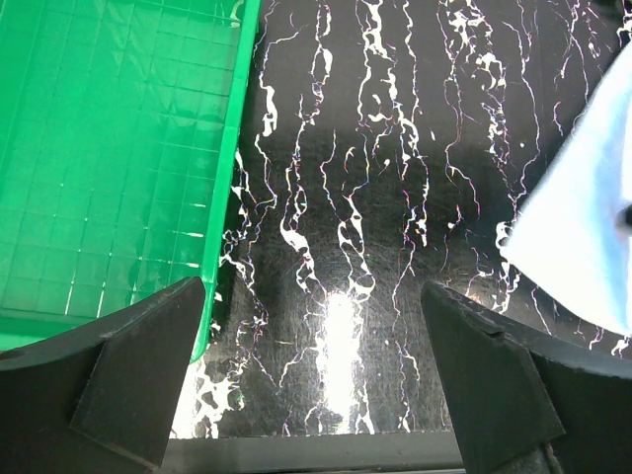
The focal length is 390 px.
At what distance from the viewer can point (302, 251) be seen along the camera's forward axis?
14.20 inches

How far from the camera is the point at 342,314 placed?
35.8 centimetres

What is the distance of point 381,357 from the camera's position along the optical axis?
0.358 metres

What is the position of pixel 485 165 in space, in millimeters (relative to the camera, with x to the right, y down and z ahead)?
(176, -79, 402)

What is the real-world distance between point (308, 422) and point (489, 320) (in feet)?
0.933

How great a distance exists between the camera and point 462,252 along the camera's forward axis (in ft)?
1.261

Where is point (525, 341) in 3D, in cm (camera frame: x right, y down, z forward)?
(4.7, 2.3, 8.6)

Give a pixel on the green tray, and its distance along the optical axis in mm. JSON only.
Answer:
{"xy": [118, 149], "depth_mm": 348}

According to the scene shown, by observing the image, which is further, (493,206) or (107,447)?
(493,206)

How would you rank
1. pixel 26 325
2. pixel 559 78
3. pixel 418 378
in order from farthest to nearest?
pixel 559 78
pixel 418 378
pixel 26 325

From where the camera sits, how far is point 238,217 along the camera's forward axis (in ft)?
1.169

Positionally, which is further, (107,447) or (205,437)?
(205,437)

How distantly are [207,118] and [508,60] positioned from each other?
33.3cm

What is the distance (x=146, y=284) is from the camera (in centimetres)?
33.5

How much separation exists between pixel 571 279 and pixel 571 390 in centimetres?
39.9

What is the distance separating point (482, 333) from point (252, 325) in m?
0.274

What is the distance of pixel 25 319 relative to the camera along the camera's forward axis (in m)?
0.315

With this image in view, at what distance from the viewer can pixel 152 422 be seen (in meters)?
0.105
